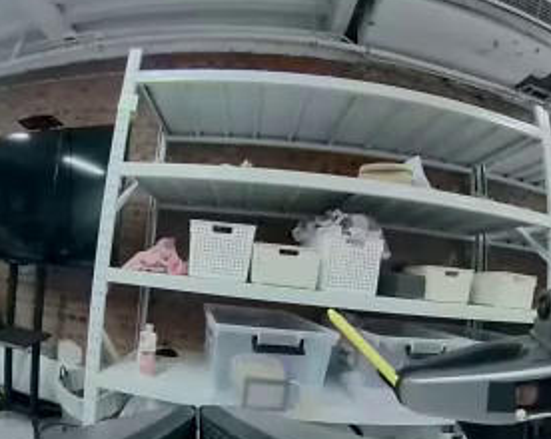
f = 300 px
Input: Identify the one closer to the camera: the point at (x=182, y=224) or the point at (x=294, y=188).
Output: the point at (x=294, y=188)
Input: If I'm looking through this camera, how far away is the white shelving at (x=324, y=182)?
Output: 1.13 m
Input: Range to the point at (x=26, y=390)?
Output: 1.37 m
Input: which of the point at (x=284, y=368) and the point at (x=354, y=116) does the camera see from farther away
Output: the point at (x=354, y=116)
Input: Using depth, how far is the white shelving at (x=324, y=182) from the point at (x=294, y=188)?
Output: 0.12 m
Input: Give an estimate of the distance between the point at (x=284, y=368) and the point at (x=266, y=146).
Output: 1.30 m
